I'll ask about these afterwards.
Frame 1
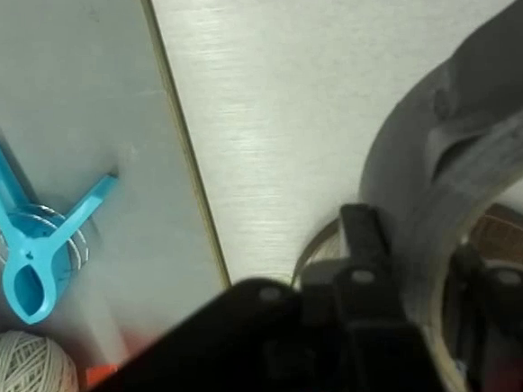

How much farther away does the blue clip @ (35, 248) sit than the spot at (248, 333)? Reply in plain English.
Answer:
The depth of the blue clip @ (35, 248) exceeds that of the spot at (248, 333) by 27.8 centimetres.
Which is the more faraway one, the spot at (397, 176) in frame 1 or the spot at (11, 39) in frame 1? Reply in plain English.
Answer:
Of the spot at (397, 176) in frame 1 and the spot at (11, 39) in frame 1, the more distant from the viewpoint is the spot at (11, 39) in frame 1.
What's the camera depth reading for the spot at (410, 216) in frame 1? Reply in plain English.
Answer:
The spot at (410, 216) in frame 1 has a depth from the camera of 13.4 centimetres.
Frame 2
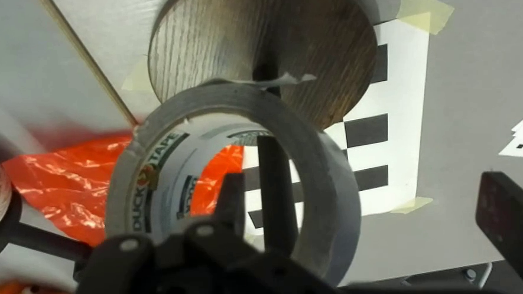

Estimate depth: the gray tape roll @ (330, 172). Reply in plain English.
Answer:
As far as I can tell, the gray tape roll @ (330, 172) is 15.9 centimetres from the camera.
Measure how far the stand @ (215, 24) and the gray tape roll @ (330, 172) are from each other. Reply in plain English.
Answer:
The gray tape roll @ (330, 172) lies at a distance from the stand @ (215, 24) of about 16.8 centimetres.
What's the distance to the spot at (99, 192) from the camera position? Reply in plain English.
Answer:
The distance between the camera and the spot at (99, 192) comes out to 40.0 centimetres.
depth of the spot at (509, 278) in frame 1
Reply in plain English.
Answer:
Along the camera's viewing axis, the spot at (509, 278) in frame 1 is 12.7 centimetres out.
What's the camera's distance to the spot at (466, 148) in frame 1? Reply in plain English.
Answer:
The camera sees the spot at (466, 148) in frame 1 at a depth of 12.7 centimetres.
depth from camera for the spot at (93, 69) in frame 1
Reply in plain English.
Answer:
The image puts the spot at (93, 69) in frame 1 at a depth of 34.3 centimetres.
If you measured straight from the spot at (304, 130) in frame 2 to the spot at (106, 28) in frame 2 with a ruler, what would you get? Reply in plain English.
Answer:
The direct distance between the spot at (304, 130) in frame 2 and the spot at (106, 28) in frame 2 works out to 20.1 centimetres.
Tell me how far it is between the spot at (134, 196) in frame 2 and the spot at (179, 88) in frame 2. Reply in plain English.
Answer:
In the real scene, the spot at (134, 196) in frame 2 and the spot at (179, 88) in frame 2 are separated by 15.7 centimetres, point to point.
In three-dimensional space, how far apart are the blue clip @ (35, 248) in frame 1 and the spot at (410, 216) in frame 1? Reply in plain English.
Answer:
Between the blue clip @ (35, 248) in frame 1 and the spot at (410, 216) in frame 1, the distance is 30.2 centimetres.
